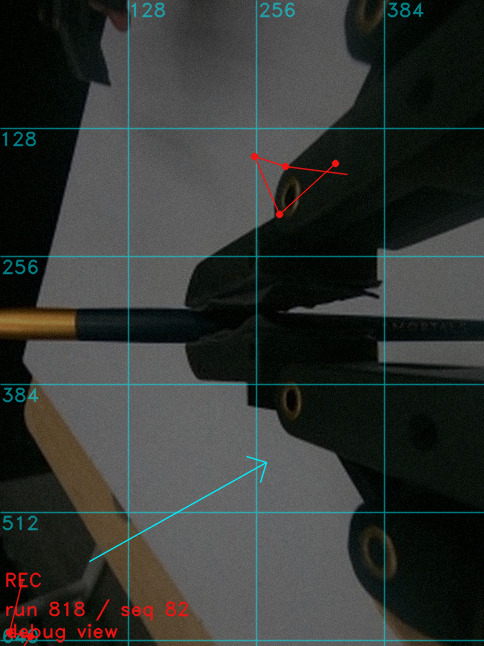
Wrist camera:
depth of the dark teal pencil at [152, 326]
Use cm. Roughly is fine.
Around 9 cm

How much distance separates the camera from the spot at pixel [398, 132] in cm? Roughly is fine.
Around 5 cm

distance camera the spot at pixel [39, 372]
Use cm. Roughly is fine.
Around 53 cm

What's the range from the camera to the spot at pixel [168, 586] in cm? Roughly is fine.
Around 39 cm

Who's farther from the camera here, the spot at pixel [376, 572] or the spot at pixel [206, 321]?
The spot at pixel [206, 321]

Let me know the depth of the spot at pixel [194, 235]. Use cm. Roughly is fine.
Around 36 cm

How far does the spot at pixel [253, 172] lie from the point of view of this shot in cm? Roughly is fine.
Around 33 cm

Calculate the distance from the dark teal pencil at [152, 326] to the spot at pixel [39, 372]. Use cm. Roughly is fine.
Around 50 cm

